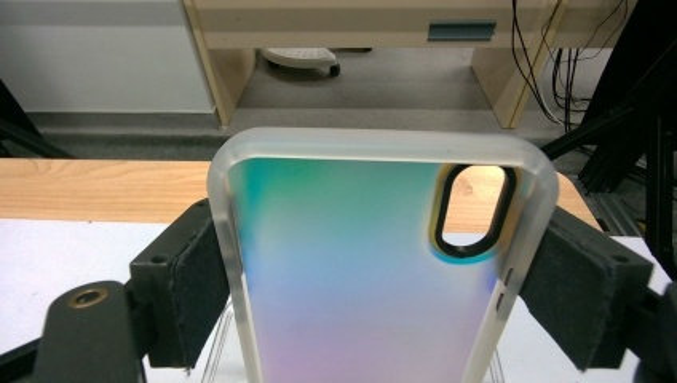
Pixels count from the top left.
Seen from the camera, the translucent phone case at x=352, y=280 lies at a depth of 0.082 metres.
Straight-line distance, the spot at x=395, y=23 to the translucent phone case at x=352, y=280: 1.216 metres.
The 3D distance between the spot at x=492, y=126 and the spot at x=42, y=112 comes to 1.873 metres.
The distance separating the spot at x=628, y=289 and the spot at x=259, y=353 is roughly 0.084 metres.
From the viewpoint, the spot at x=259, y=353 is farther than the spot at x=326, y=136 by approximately 0.032 metres.
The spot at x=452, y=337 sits 0.089 metres from the camera.
